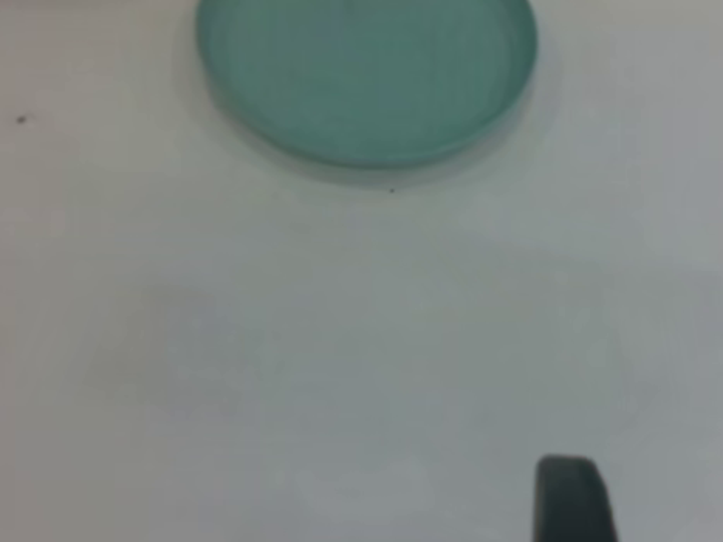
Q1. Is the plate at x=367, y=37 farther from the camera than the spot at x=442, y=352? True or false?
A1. true

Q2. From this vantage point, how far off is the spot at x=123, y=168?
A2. about 0.534 meters

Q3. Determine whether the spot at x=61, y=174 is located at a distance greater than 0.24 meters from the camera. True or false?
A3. true

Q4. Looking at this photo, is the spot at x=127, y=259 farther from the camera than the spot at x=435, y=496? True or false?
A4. true

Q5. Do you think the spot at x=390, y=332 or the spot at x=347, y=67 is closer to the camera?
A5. the spot at x=390, y=332

